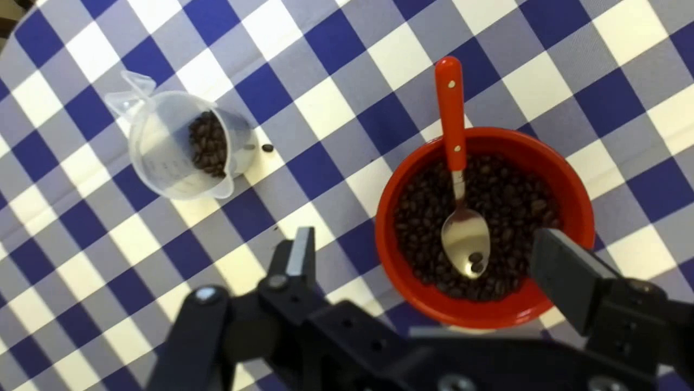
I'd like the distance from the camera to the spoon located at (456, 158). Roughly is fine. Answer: Estimated at 29 cm.
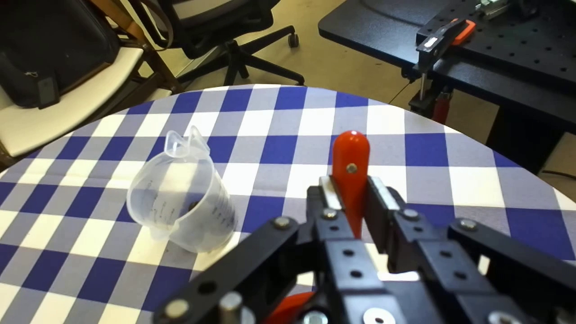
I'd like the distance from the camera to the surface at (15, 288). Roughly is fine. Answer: Estimated at 38 cm.
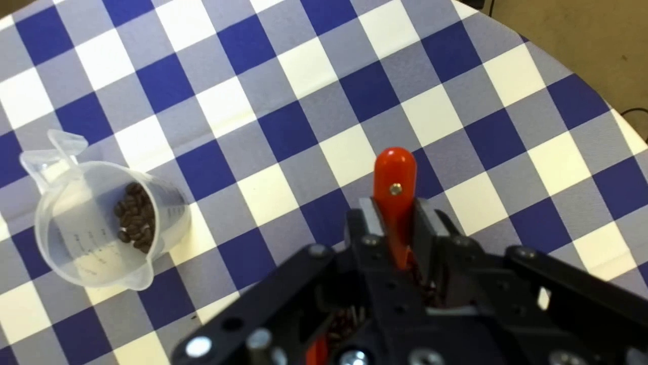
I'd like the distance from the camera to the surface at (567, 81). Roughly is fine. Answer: Estimated at 33 cm.
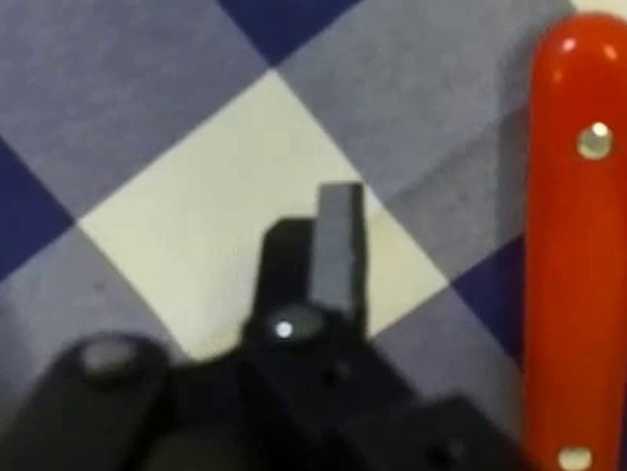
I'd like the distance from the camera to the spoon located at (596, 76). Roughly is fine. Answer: Estimated at 16 cm.
